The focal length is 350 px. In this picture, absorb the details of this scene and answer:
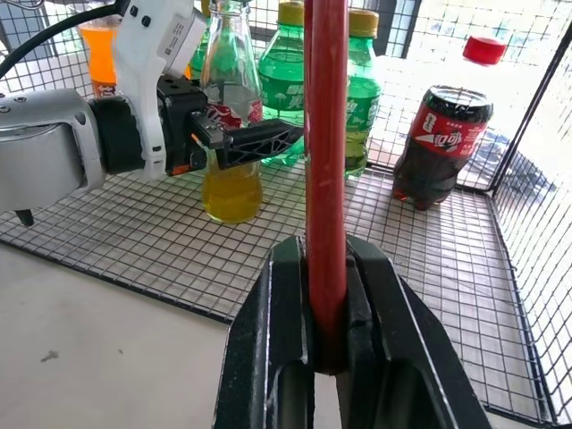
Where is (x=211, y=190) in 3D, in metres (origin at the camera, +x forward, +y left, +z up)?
(0.290, 0.060, 0.018)

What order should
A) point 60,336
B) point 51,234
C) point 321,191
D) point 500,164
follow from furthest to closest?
1. point 500,164
2. point 51,234
3. point 60,336
4. point 321,191

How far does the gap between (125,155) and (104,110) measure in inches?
1.10

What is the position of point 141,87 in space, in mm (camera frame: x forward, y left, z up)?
(199, 81, 72)

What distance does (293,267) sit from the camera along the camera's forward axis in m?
0.074

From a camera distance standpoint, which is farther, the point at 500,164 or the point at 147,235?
the point at 500,164

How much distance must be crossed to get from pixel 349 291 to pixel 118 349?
0.191 metres

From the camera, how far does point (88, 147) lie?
19.7 cm

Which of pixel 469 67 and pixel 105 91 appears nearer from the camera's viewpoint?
pixel 469 67

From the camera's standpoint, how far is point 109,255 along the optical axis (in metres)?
0.266

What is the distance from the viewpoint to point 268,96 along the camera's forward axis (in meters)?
0.339

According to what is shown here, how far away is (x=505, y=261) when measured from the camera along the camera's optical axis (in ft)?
0.953

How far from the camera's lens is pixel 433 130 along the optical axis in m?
0.306

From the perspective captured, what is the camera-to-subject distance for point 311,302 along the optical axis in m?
0.066

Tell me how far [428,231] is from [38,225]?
0.334m

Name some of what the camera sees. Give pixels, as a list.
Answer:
- smooth glass bottle (230, 116)

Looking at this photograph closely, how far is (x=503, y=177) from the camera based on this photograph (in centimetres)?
36.8

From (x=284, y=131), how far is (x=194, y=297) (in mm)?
134
